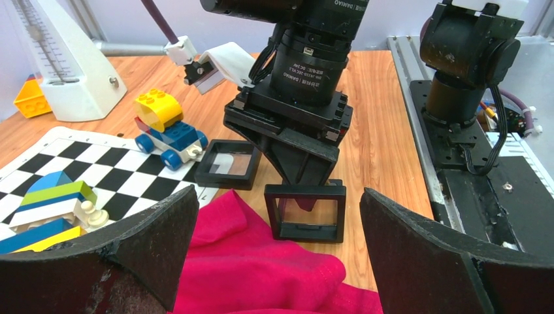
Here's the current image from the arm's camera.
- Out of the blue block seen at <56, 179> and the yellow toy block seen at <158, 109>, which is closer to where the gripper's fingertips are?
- the yellow toy block
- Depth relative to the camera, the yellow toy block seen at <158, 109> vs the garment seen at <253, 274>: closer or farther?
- farther
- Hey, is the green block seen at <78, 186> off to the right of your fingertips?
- no
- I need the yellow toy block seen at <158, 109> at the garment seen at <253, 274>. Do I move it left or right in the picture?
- right
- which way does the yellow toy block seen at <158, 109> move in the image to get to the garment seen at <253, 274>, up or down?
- down
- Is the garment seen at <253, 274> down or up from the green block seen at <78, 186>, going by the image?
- down
